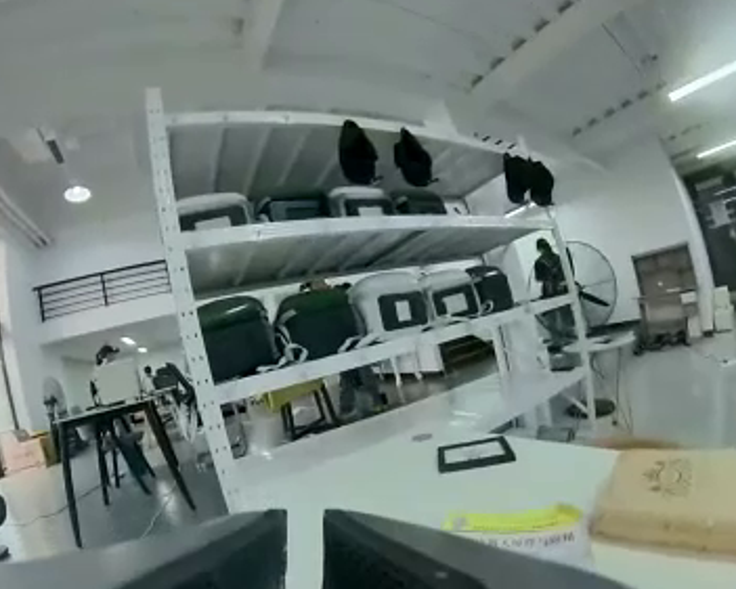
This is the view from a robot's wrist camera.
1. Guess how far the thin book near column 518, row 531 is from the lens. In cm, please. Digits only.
33.3
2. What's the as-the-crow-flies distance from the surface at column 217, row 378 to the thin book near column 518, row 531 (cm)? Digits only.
85.5
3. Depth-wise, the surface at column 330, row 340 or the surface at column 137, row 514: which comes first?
surface at column 330, row 340
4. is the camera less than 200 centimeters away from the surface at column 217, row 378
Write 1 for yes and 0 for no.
1
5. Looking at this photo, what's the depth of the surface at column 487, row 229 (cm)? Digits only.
148.2
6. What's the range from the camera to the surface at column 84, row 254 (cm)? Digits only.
466.3
